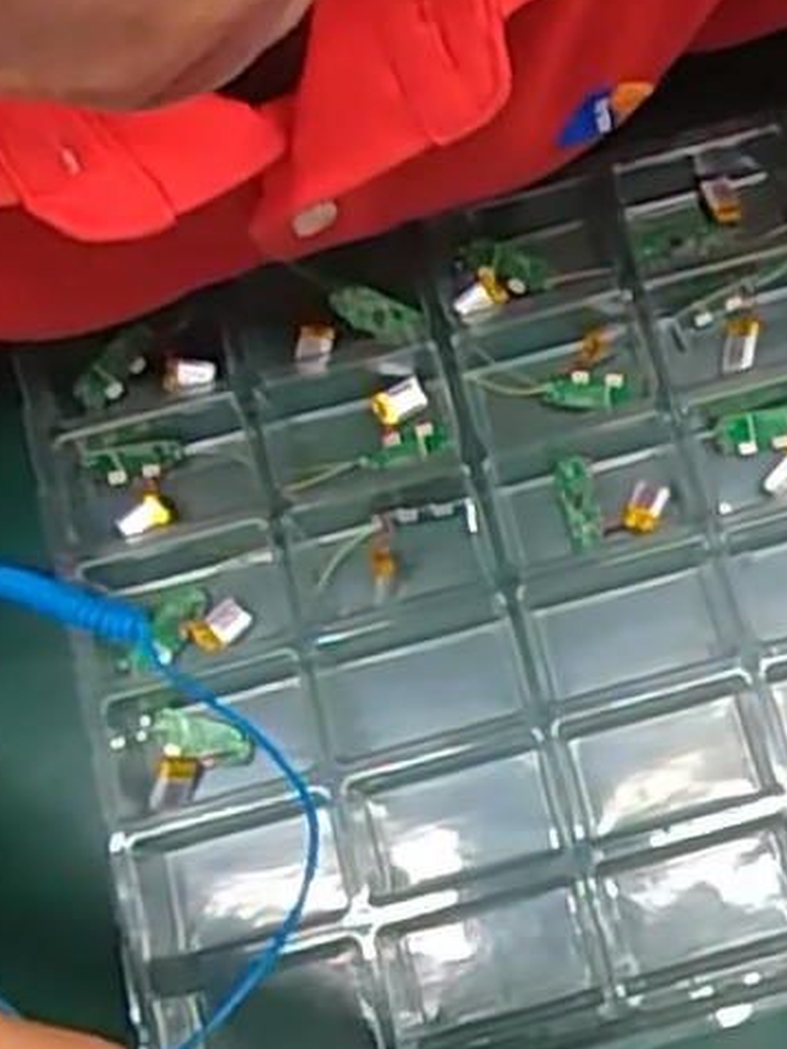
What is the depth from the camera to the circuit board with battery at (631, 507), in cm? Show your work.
Edge pixels: (553, 492), (674, 492)
True size across the view ≈ 3.4 cm
Apparent size = 674 - 553 = 121 px
Focal length ≈ 1440 px
Distance = focal length * true size / apparent size = 1440 * 3.4 / 121 = 40.5 cm
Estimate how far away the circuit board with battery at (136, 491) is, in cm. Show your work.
Edge pixels: (83, 458), (185, 458)
True size across the view ≈ 3.0 cm
Apparent size = 185 - 83 = 102 px
Distance = focal length * true size / apparent size = 1440 * 3.0 / 102 = 42.4 cm
